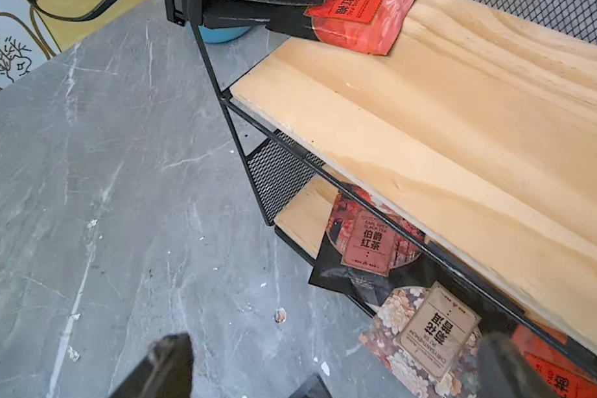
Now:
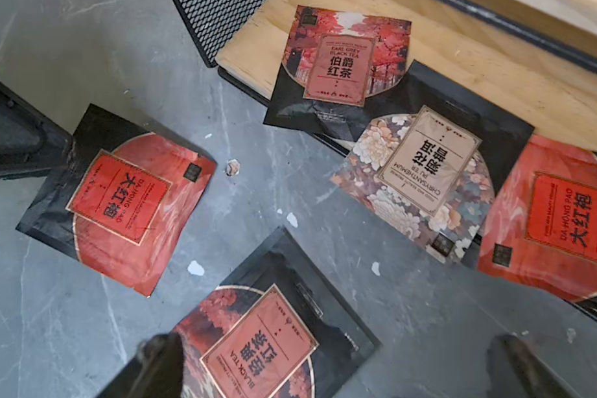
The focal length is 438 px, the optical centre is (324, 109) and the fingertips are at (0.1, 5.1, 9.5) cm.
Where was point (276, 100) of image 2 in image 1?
[319, 262]
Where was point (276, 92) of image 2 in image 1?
[320, 255]
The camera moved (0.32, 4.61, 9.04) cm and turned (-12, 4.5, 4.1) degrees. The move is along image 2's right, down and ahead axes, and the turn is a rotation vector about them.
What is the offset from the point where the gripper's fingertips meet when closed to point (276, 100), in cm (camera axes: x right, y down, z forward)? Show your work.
In image 1: (319, 262)
Lens distortion: small, but non-square pixels can throw off triangulation
Estimated depth ≈ 27.6 cm
Right of the camera = (x - centre x) * depth / focal length = (276 - 324) * 27.6 / 438 = -3.0 cm
Down from the camera = (y - centre y) * depth / focal length = (100 - 109) * 27.6 / 438 = -0.6 cm
From the fingertips = (right, down, depth) - fingertips = (-3.0, -0.6, 27.6) - (0.1, 5.1, 9.5) = (-3.1, -5.7, 18.1) cm
Would closing now pinch that exact spot? no
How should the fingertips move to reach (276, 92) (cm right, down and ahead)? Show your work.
In image 1: (320, 255)
Lens distortion: small, but non-square pixels can throw off triangulation
Estimated depth ≈ 27.8 cm
Right of the camera = (x - centre x) * depth / focal length = (276 - 324) * 27.8 / 438 = -3.0 cm
Down from the camera = (y - centre y) * depth / focal length = (92 - 109) * 27.8 / 438 = -1.1 cm
From the fingertips = (right, down, depth) - fingertips = (-3.0, -1.1, 27.8) - (0.1, 5.1, 9.5) = (-3.1, -6.2, 18.3) cm
Would closing now pinch that exact spot? no
